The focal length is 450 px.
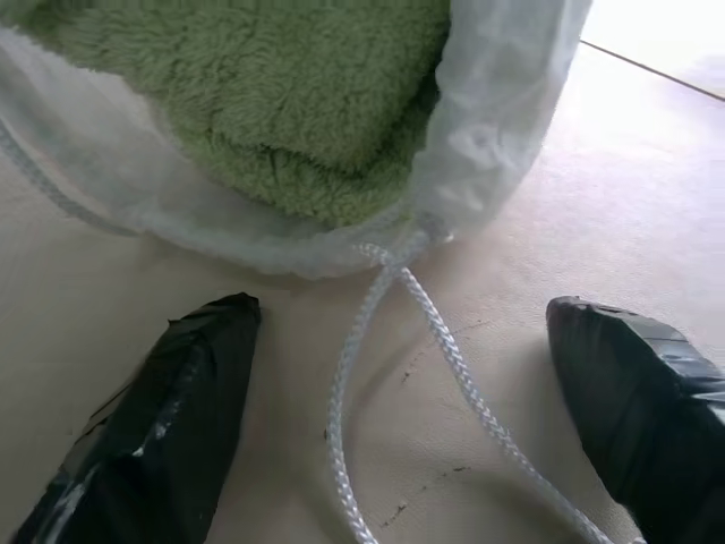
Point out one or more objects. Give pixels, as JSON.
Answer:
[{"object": "white cord", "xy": [352, 341]}]

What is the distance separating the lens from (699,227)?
0.435 feet

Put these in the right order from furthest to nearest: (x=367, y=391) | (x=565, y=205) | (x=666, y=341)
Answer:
(x=565, y=205) → (x=367, y=391) → (x=666, y=341)

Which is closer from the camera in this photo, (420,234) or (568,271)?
(420,234)

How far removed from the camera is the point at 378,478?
0.285 ft

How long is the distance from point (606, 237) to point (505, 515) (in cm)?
8.8

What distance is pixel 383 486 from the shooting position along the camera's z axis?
86 millimetres

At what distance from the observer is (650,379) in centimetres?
6.6

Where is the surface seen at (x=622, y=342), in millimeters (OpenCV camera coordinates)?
(45, 12, 74)

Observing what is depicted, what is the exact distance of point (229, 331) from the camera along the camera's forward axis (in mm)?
81

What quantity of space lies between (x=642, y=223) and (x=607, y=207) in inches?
0.43

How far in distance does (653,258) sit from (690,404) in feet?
0.262

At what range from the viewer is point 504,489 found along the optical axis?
3.33 inches

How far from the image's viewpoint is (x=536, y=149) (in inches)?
3.27

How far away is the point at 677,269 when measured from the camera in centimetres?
12.4

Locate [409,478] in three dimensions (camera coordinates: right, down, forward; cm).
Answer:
(1.0, 4.1, 8.7)

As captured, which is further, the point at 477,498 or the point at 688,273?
the point at 688,273

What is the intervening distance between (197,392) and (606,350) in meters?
0.068
